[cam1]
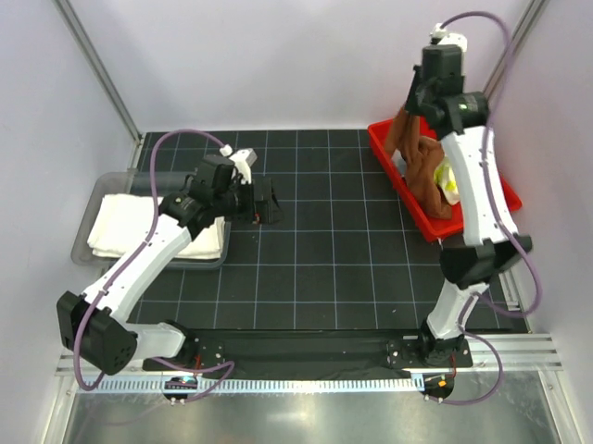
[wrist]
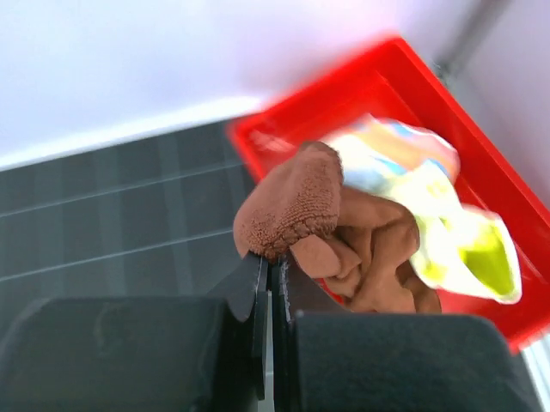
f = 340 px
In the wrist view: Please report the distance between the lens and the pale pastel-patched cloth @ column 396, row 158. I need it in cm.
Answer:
44.4 cm.
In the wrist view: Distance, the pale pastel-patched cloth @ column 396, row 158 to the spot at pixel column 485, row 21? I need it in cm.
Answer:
24.9 cm.
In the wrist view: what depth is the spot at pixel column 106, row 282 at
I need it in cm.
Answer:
52.8 cm.
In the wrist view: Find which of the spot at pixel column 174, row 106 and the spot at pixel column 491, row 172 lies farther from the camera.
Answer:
The spot at pixel column 174, row 106.
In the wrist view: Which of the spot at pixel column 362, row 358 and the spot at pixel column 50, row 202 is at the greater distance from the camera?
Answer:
The spot at pixel column 50, row 202.
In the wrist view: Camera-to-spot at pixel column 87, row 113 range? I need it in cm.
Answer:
51.2 cm.
